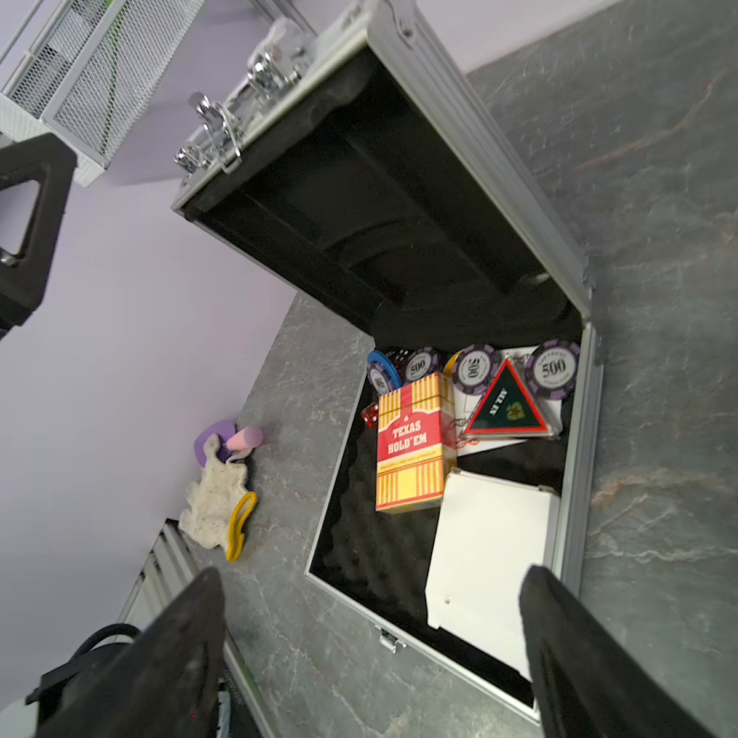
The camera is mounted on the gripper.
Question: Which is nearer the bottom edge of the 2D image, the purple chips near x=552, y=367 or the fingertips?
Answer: The fingertips

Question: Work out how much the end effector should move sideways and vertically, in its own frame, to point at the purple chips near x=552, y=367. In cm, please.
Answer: 11.9 centimetres to the right, 3.9 centimetres down

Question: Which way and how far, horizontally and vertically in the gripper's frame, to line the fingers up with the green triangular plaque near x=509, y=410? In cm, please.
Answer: 9.2 centimetres to the right, 6.5 centimetres down

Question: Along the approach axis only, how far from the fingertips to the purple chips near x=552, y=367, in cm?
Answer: 18.1 centimetres

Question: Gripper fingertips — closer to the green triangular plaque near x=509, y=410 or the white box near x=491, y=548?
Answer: The white box

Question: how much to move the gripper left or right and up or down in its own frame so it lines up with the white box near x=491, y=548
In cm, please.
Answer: 6.8 centimetres to the right, 10.7 centimetres down

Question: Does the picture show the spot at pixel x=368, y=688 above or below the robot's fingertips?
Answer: Below

